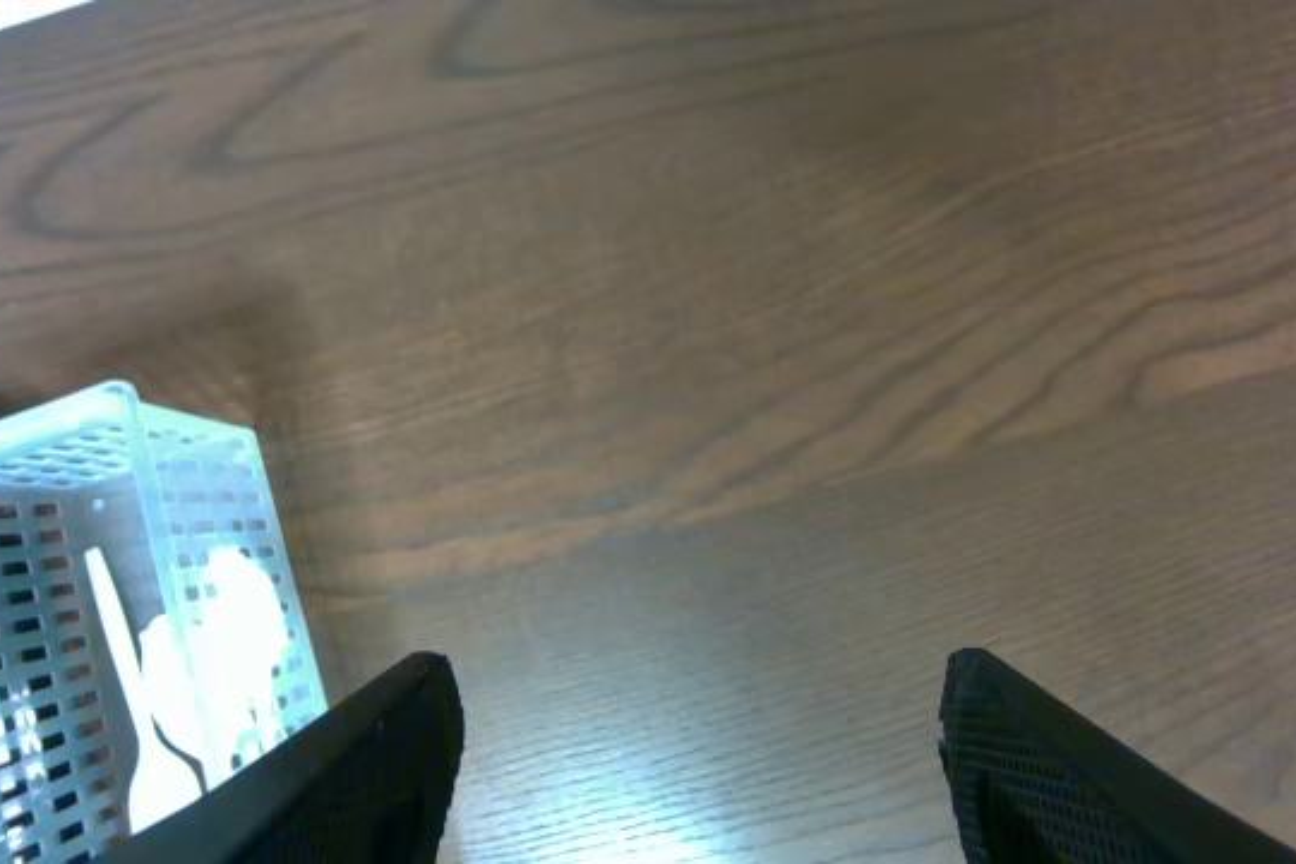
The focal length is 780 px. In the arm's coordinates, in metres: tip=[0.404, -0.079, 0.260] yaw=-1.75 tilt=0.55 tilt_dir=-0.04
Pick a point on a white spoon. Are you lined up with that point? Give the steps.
White spoon: at (162, 788)
Going straight down, the gripper lands at: (739, 570)
Offset right in the picture ≈ -0.277 m
Offset up in the picture ≈ -0.106 m
Picture right, in the arm's axes = (cos(yaw), sin(yaw)) = (cos(-1.75), sin(-1.75)) = (-0.178, -0.984)
Picture up, in the arm's axes = (-sin(yaw), cos(yaw)) = (0.984, -0.178)
Move = offset right * picture right + offset up * picture up = -0.277 * (-0.178, -0.984) + (-0.106) * (0.984, -0.178) = (-0.055, 0.291) m
New position = tip + move = (0.404, -0.079) + (-0.055, 0.291) = (0.349, 0.212) m
Length of the move = sqrt((-0.055)^2 + 0.291^2) = 0.296 m
Lined up (within 0.02 m)? 0.296 >= 0.02, so no
